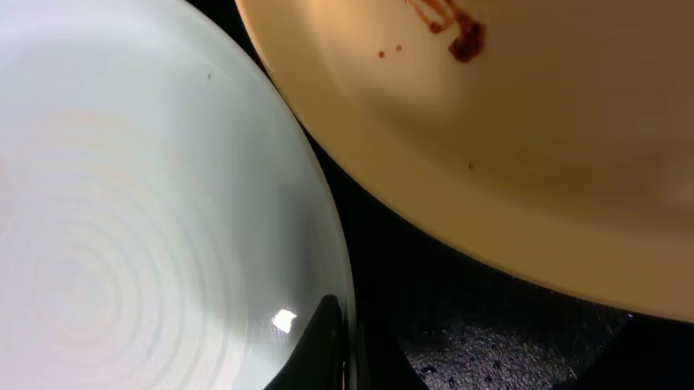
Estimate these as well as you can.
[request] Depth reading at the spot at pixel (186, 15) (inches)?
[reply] 3.8
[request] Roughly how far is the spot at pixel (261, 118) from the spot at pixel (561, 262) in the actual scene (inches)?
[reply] 3.1
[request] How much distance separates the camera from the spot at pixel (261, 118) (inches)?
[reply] 3.8
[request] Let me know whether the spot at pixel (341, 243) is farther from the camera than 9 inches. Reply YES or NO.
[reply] NO
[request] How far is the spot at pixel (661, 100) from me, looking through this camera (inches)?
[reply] 3.2
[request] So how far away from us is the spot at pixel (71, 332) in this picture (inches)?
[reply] 4.5
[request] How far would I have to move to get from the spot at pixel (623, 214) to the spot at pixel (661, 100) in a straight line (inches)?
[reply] 1.1
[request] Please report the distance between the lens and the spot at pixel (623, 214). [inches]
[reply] 3.2
